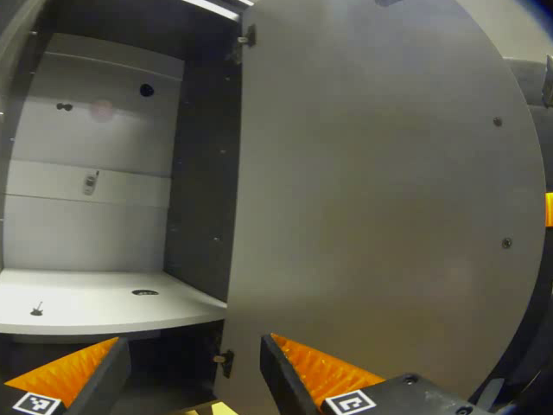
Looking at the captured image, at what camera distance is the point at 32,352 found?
0.315m

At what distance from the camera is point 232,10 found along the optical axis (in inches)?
16.48

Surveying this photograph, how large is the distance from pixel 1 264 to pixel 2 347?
0.189m

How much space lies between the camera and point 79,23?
14.01 inches

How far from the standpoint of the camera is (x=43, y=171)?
1.277 feet

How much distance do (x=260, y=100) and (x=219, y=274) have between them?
12.46 inches

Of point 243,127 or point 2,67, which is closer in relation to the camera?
point 2,67

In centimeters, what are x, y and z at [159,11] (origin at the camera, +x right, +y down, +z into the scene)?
(-18.2, -43.3, 37.1)

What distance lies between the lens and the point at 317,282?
29.6cm

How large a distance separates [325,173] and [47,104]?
0.554 metres

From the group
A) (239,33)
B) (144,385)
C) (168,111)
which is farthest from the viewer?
(168,111)

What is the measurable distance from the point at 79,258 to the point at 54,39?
59.4 cm

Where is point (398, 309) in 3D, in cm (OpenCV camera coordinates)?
(12.4, 10.5, 23.1)

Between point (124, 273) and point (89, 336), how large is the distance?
0.638ft

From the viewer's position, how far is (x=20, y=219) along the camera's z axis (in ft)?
1.174

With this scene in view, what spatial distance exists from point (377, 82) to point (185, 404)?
583mm

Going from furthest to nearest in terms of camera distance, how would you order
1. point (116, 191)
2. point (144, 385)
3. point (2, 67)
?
point (116, 191) → point (144, 385) → point (2, 67)

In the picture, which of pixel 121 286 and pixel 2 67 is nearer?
pixel 2 67

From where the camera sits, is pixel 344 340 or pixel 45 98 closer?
pixel 344 340

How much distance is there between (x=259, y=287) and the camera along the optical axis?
1.149 feet

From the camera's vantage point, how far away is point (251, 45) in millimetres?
413

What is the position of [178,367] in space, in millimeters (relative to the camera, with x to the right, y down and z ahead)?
(-168, 364, 442)

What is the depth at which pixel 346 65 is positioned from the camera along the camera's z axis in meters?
0.292
